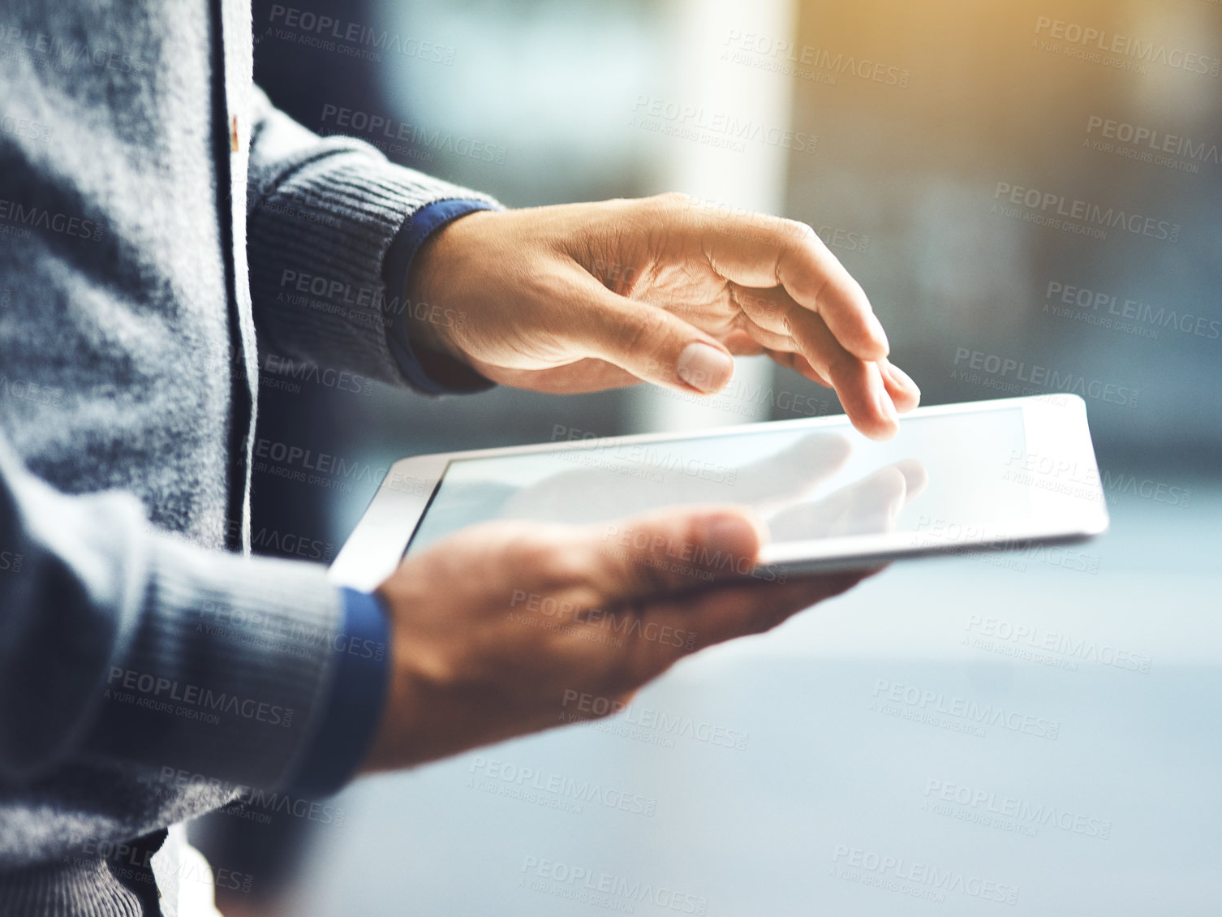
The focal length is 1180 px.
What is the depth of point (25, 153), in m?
0.31
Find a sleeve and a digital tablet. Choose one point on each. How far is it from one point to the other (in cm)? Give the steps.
Sleeve: pixel (331, 244), depth ≈ 44.8 cm
Digital tablet: pixel (780, 481), depth ≈ 42.8 cm
Difference across the image ≈ 19.1 cm
Depth difference = 44.8 − 42.8 = 2.0 cm
Straight-line distance = √(difference across the image² + depth difference²) = √(19.1² + 2.0²) = 19.2 cm
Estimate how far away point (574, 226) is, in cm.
44.1
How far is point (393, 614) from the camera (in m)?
0.30
